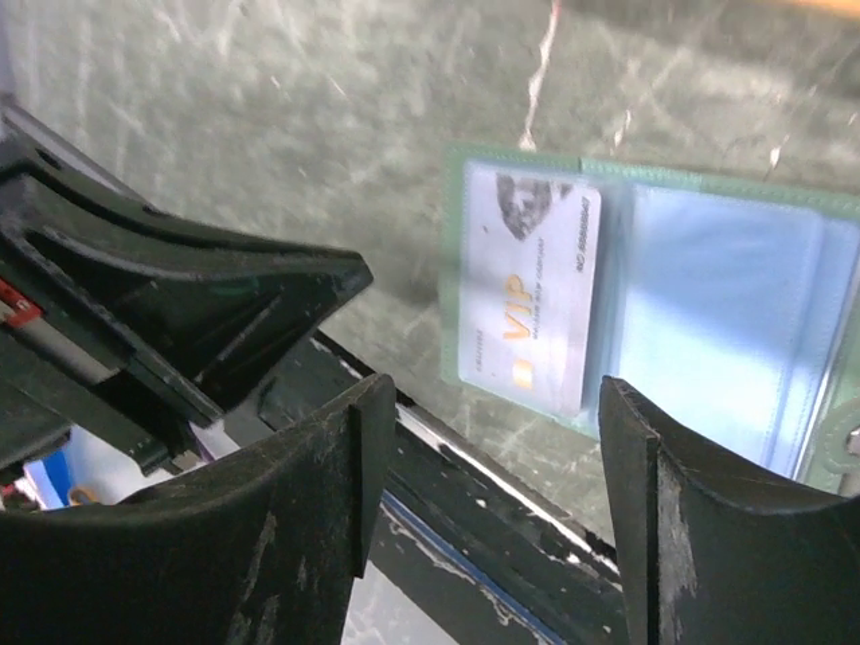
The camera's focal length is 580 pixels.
Operator: To spot the card holder near (747, 282) near the beginning of an edge-to-edge sweep of the photo, should the sweep begin at the left or right edge? Answer in JSON.
Robot: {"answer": "right"}
Operator: From which side should air be blown at the card holder near (747, 282) to move it toward the photo's middle, right or left? Answer in JSON.
Robot: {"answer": "right"}
